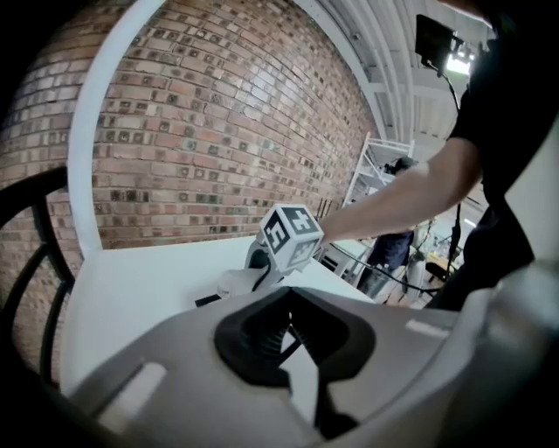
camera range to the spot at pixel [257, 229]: 997 mm
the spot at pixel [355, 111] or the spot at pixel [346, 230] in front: the spot at pixel [346, 230]
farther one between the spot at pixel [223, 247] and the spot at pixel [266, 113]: the spot at pixel [266, 113]
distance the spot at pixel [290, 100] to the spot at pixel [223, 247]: 1000 mm
